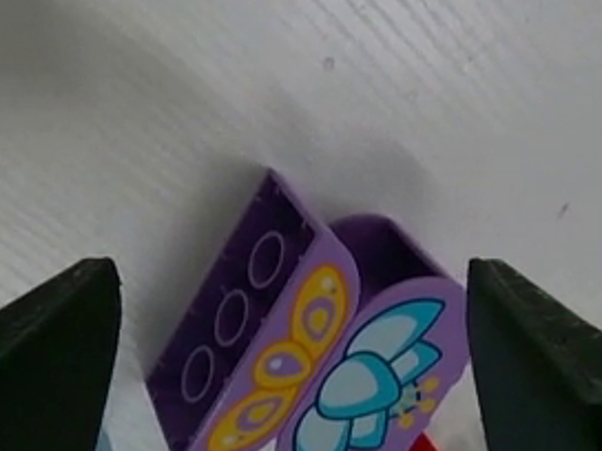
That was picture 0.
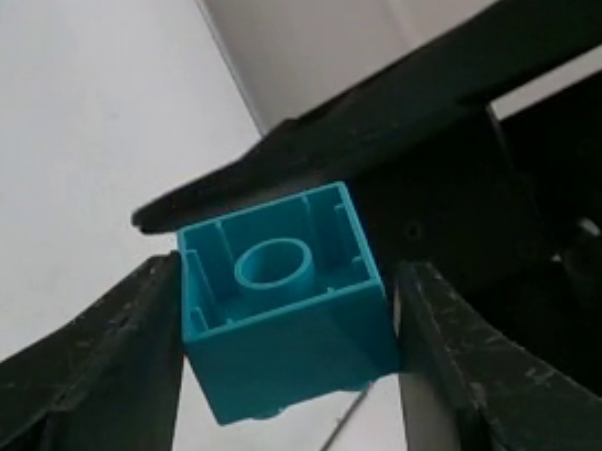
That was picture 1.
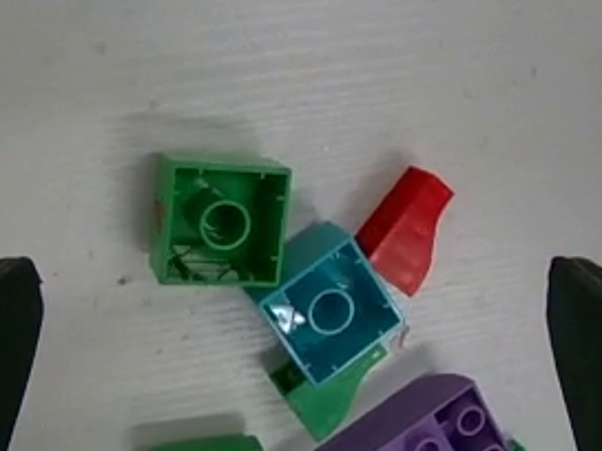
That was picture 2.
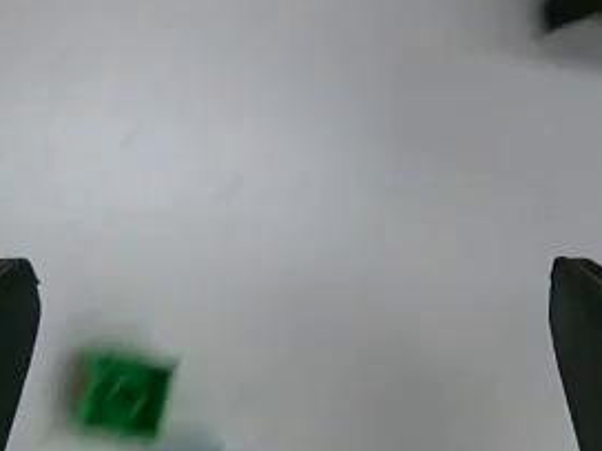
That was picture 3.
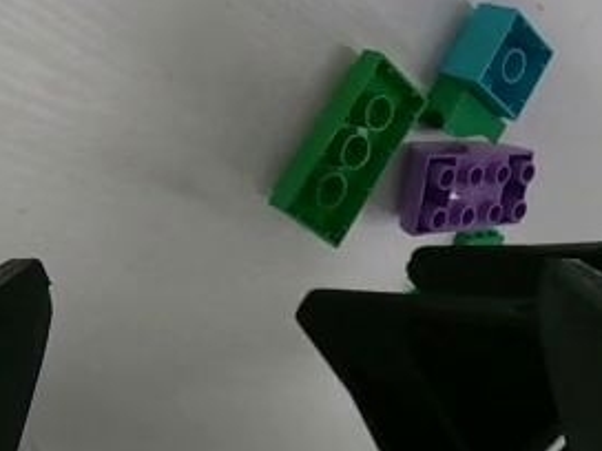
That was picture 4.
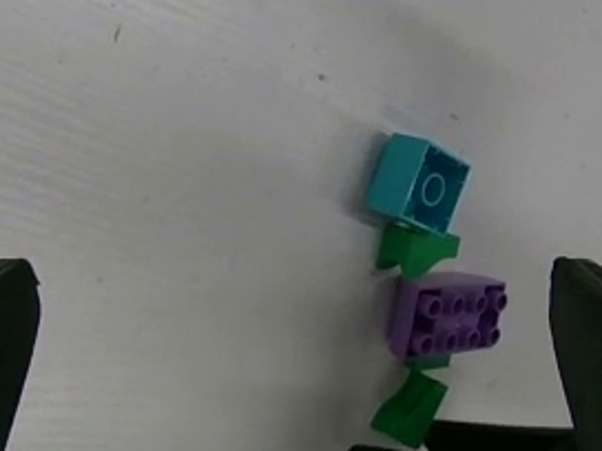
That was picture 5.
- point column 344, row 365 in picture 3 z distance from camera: 0.401m
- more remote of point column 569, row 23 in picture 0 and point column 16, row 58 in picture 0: Point column 569, row 23 in picture 0
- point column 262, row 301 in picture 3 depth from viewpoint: 0.382m
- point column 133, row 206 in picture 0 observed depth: 0.191m
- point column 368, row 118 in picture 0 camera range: 0.203m
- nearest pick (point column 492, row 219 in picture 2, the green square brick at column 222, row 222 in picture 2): The green square brick at column 222, row 222 in picture 2
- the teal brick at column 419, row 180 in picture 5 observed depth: 0.336m
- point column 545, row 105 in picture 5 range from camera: 0.415m
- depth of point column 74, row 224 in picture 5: 0.264m
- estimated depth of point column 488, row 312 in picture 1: 0.217m
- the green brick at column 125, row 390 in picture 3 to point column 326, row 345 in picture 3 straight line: 0.102m
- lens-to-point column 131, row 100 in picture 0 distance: 0.179m
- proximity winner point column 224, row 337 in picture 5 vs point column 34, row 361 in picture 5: Point column 34, row 361 in picture 5
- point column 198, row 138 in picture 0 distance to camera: 0.189m
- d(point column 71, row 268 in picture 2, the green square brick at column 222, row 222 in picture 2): 0.043m
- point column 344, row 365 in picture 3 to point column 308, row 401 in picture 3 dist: 0.024m
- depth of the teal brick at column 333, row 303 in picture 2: 0.241m
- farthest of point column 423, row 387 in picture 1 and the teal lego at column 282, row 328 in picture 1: The teal lego at column 282, row 328 in picture 1
